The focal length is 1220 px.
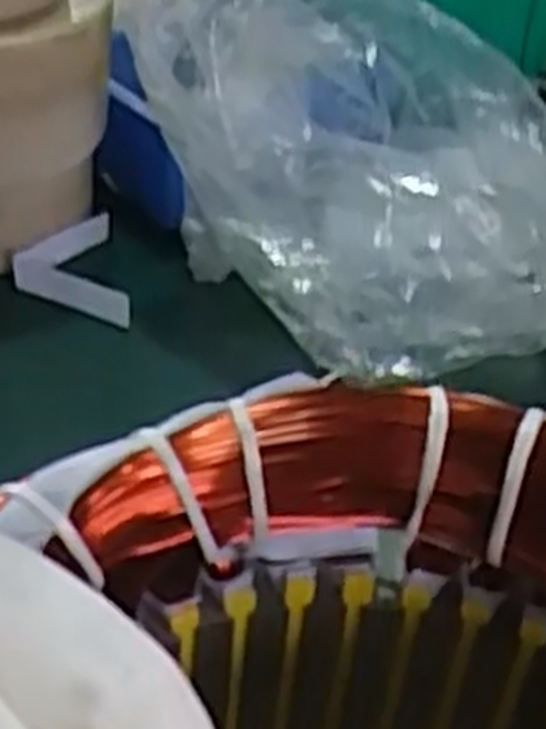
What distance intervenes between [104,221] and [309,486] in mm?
392

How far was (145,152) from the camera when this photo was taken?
59.3 cm

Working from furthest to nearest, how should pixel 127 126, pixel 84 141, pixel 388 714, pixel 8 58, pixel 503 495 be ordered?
1. pixel 127 126
2. pixel 84 141
3. pixel 8 58
4. pixel 388 714
5. pixel 503 495

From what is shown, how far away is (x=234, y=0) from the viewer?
18.94 inches

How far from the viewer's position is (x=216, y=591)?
180mm

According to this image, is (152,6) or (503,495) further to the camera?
(152,6)

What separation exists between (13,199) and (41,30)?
0.072 meters

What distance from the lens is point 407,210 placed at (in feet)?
1.553

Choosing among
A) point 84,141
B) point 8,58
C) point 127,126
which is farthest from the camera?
point 127,126

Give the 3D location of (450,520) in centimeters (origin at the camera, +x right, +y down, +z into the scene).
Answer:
(2.6, 2.3, 17.5)

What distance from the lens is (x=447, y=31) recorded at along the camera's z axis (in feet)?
1.770

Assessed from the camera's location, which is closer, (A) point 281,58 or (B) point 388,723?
(B) point 388,723

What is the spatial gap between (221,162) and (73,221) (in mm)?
87

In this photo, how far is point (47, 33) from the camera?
471 millimetres

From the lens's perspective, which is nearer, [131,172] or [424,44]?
[424,44]

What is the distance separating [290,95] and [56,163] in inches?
3.86

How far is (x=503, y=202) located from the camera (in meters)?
0.467

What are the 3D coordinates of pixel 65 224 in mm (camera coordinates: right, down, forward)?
(-90, -59, 535)

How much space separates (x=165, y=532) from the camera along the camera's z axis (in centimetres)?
16.5

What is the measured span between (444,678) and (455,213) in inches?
11.83

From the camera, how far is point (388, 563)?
187 mm

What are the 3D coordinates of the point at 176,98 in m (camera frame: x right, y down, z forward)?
(-0.038, -0.101, 0.488)

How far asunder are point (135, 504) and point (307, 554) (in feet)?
0.110
